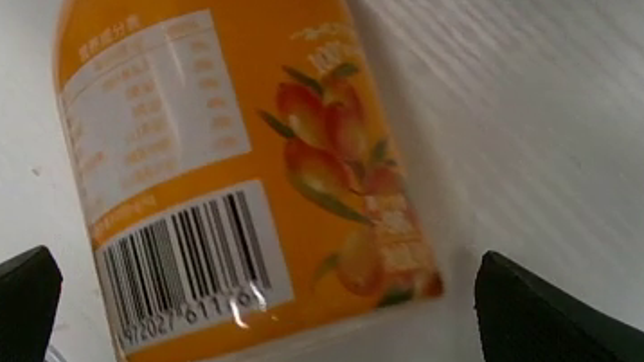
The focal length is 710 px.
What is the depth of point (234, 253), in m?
0.11
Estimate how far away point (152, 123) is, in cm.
11.7
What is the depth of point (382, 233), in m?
0.12
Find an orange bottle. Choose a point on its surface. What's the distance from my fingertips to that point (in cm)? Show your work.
Where the fingertips would meet: pixel (263, 269), depth ~ 14.9 cm
Orange bottle: pixel (213, 162), depth ~ 11.4 cm
Forward = object depth - fingertip depth = 11.4 - 14.9 = -3.5 cm
Right of the fingertips ~ -0.7 cm
Down from the fingertips ~ -2.1 cm
Distance = sqrt(forward**2 + right**2 + down**2) = sqrt((-3.5)**2 + (-0.7)**2 + (-2.1)**2) = 4.1 cm
